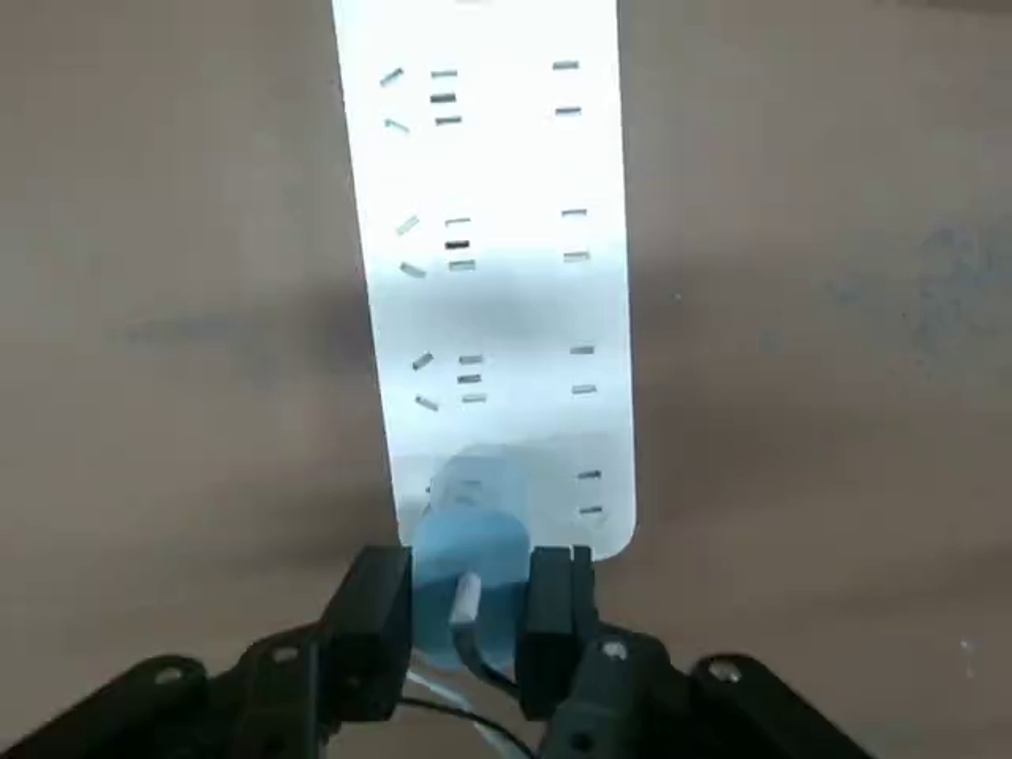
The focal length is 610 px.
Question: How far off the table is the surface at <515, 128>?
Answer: roughly 21 mm

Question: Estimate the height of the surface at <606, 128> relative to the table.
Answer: roughly 21 mm

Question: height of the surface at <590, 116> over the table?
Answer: roughly 21 mm

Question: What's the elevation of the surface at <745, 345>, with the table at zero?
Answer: roughly 0 mm

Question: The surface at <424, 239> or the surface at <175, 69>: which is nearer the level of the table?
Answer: the surface at <175, 69>

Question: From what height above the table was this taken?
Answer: roughly 211 mm

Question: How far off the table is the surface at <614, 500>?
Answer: roughly 24 mm

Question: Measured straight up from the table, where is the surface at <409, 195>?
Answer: roughly 21 mm

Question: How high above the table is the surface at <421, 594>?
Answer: roughly 91 mm

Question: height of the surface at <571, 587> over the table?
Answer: roughly 99 mm

